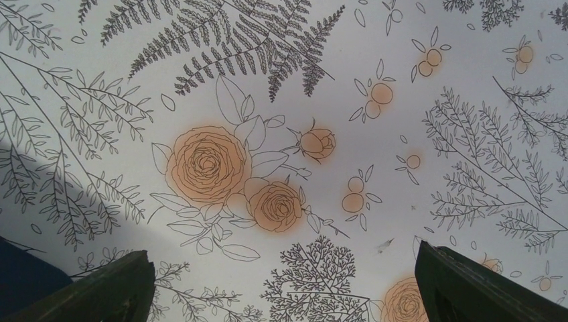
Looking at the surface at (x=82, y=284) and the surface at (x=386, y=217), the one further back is the surface at (x=386, y=217).
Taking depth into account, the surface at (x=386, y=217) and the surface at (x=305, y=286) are 6.0 cm apart.
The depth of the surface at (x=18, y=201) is 13.0 cm.
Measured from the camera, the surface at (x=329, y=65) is 14.9 cm away.
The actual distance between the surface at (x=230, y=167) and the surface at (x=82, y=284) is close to 8.4 cm.
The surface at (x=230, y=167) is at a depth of 14.5 cm.
